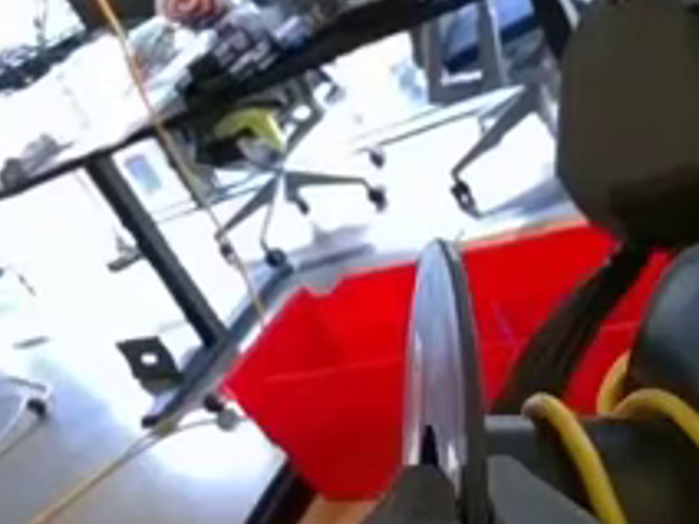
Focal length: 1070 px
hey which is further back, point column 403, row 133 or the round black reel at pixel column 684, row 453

Point column 403, row 133, I'd say.

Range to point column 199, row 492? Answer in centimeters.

Its depth is about 257.4 cm.

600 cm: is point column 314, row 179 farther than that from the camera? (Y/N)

N

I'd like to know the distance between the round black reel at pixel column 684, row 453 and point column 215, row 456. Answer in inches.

It's about 103.0 in.

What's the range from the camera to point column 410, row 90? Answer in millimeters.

Estimated at 3550 mm.

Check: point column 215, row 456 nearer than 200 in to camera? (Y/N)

Y

